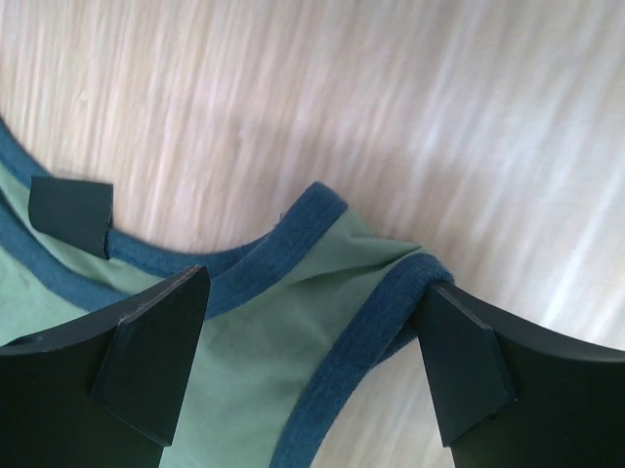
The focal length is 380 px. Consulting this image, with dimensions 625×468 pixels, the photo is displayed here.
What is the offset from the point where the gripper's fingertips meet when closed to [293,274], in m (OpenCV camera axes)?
(-0.006, -0.001, 0.014)

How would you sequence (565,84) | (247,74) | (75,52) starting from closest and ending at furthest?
(565,84)
(247,74)
(75,52)

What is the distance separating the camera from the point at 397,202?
0.153 meters

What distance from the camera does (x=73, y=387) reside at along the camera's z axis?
6.9 cm

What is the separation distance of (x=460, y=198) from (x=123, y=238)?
0.161 meters

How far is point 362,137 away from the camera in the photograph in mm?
153

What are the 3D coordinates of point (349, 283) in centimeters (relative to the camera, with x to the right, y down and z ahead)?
(1.5, 2.1, 15.8)

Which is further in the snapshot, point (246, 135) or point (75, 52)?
point (75, 52)

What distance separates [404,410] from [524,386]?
0.344ft

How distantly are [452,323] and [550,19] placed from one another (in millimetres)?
109

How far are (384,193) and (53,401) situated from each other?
0.124m

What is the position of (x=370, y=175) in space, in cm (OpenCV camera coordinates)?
(2.3, -2.4, 15.4)

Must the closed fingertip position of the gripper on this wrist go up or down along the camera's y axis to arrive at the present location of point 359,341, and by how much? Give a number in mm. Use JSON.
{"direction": "down", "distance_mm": 25}

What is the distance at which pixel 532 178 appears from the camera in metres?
0.137

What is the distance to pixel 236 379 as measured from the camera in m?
0.182

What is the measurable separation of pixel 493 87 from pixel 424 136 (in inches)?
1.15

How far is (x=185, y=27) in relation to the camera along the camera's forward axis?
16.9cm

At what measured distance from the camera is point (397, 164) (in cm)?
15.0

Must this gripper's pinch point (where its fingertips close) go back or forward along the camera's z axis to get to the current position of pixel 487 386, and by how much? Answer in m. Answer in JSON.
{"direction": "back", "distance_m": 0.064}

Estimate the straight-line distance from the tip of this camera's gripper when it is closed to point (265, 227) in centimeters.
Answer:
3.6

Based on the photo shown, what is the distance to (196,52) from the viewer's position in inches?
6.67

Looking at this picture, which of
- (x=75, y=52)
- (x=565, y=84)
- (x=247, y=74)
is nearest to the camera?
(x=565, y=84)

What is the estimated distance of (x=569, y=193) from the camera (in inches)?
5.29

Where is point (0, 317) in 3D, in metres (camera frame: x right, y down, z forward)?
(-0.190, 0.051, 0.230)

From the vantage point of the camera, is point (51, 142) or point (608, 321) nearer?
point (608, 321)

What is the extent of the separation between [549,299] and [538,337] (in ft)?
0.234

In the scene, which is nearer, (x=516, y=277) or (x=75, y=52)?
(x=516, y=277)
